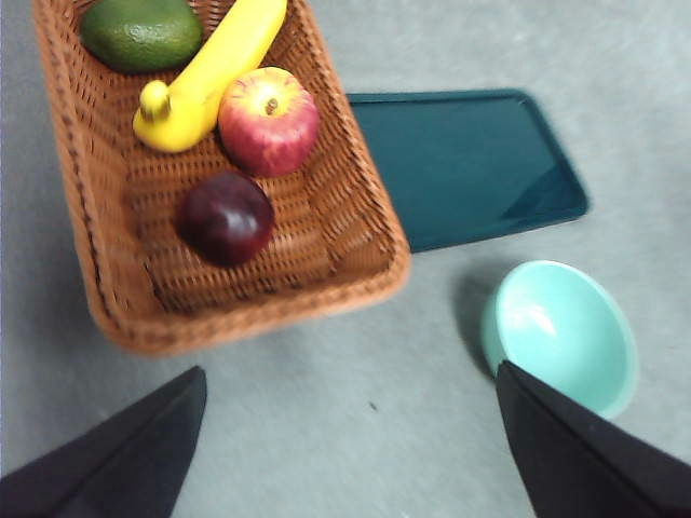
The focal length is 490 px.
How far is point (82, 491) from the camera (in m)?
0.075
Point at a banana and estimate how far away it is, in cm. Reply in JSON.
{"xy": [211, 70], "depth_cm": 34.7}
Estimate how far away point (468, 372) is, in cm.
38.8
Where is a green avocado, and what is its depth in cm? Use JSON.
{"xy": [141, 32], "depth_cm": 34.3}
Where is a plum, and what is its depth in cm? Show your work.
Pixel: (225, 219)
Endpoints: (194, 187), (258, 251)
Apparent size = sqrt((258 - 194)^2 + (251 - 187)^2) = 91 px
Physical size: about 5.5 cm
Distance from the camera = focal length * physical size / apparent size = 490 * 5.5 / 91 = 29.6 cm
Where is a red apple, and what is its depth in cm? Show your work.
Pixel: (268, 121)
Endpoints: (231, 85), (305, 159)
Apparent size = sqrt((305 - 231)^2 + (159 - 85)^2) = 105 px
Physical size: about 6.9 cm
Distance from the camera = focal length * physical size / apparent size = 490 * 6.9 / 105 = 32.2 cm
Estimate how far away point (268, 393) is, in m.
0.329
